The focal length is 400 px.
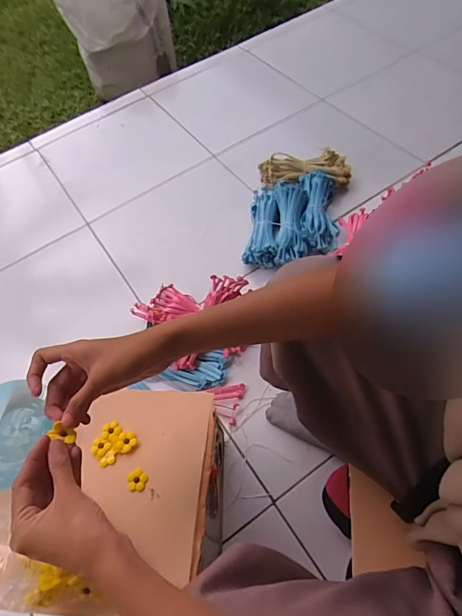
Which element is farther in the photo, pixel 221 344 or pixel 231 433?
pixel 231 433

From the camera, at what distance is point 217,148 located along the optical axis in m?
1.592

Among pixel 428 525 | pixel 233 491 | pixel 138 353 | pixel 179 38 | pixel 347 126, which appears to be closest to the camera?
pixel 138 353

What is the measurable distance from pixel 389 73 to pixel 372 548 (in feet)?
3.991

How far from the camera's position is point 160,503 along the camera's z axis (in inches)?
17.64

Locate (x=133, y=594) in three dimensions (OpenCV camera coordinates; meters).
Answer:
(-0.069, 0.203, 0.285)

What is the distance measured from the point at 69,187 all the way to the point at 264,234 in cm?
85.9

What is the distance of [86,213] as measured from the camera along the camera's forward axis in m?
1.478

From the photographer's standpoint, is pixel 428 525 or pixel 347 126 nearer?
pixel 428 525

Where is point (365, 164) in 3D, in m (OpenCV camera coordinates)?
(0.423, -0.451, 1.259)

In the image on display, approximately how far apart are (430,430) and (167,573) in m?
0.304

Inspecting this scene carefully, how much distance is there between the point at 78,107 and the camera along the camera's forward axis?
1746mm

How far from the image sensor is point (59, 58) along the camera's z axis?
1906mm

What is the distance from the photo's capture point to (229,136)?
1536mm

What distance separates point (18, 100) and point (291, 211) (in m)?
1.525

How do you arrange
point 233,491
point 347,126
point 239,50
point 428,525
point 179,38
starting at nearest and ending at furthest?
point 428,525, point 233,491, point 347,126, point 239,50, point 179,38

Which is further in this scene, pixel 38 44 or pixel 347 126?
pixel 38 44

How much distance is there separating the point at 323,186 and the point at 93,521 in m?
0.776

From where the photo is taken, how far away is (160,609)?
281 mm

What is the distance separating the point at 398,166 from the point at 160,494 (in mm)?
1225

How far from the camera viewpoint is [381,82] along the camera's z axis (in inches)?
45.88

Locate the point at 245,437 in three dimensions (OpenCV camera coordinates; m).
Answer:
(0.026, 0.228, 0.708)

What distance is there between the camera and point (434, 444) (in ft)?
1.327
